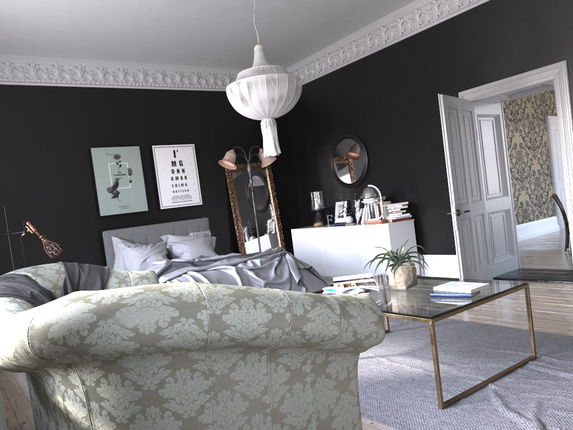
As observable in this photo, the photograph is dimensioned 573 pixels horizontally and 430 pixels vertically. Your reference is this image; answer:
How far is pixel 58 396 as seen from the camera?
6.33ft

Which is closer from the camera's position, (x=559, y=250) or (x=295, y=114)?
(x=559, y=250)

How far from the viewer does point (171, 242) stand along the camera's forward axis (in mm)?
8002

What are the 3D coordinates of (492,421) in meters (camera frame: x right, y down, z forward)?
(1.14, 1.08, 2.74)

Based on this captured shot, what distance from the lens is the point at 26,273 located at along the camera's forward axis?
10.8 ft

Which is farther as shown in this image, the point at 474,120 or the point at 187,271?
the point at 474,120

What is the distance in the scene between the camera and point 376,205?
25.3 feet

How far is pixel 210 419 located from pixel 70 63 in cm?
712

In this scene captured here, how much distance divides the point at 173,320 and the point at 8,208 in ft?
21.4

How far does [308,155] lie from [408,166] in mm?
2436

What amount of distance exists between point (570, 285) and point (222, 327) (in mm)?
5430

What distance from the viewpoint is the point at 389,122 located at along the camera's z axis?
25.3ft

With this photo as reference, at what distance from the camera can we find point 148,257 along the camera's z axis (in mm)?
7296

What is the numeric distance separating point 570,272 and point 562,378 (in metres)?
3.58

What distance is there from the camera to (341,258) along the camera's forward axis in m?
8.04

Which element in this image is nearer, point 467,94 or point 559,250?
point 467,94

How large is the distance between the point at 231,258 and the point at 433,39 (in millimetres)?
4094

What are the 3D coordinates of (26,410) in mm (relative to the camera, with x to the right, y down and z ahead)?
(-2037, 1455, 3889)

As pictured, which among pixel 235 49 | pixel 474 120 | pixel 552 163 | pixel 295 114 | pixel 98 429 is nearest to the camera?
pixel 98 429

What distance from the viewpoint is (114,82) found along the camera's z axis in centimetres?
782

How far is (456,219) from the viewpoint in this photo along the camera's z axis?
5756 millimetres

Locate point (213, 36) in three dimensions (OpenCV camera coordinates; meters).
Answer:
(-1.07, -2.75, 7.25)

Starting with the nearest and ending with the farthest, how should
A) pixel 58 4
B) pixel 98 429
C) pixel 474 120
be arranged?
pixel 98 429, pixel 58 4, pixel 474 120
